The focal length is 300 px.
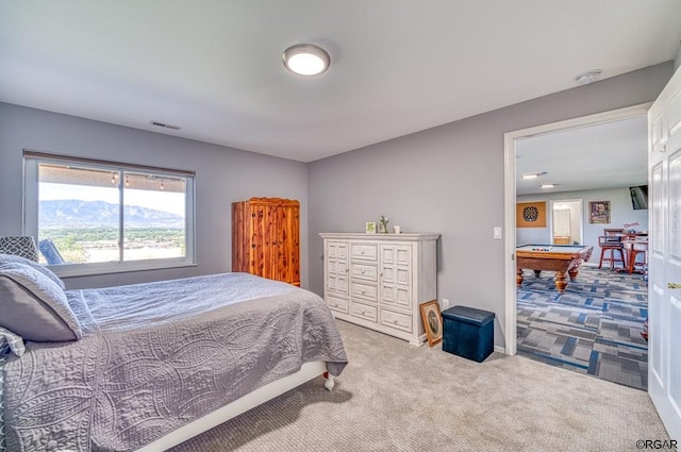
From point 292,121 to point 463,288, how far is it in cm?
261

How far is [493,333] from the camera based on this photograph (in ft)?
9.74

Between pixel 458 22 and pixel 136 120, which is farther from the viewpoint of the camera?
pixel 136 120

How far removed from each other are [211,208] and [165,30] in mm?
2587

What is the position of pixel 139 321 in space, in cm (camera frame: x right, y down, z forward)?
(-111, 53, 166)

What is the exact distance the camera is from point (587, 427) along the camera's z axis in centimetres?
185

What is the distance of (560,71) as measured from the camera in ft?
7.38

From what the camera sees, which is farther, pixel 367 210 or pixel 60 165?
pixel 367 210

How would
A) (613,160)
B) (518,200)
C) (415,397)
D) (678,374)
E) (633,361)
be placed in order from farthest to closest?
(518,200)
(613,160)
(633,361)
(415,397)
(678,374)

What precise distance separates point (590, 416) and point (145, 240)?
4450 millimetres

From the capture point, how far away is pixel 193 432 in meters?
1.64

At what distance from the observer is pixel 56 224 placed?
3074 millimetres

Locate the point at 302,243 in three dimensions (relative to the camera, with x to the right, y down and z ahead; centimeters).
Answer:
(-66, 30, 520)

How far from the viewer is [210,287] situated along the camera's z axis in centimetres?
257

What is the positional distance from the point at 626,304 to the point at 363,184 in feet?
14.6

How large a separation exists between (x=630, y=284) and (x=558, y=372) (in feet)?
17.7

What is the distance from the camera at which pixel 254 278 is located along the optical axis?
2980 mm

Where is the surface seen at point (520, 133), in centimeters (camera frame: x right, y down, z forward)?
(170, -87, 282)

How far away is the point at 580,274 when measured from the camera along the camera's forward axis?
7316 millimetres

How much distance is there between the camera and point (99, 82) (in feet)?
7.72

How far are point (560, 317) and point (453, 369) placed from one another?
2.42 meters

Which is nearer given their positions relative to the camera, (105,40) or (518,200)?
(105,40)

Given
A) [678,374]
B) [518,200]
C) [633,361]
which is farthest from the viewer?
[518,200]
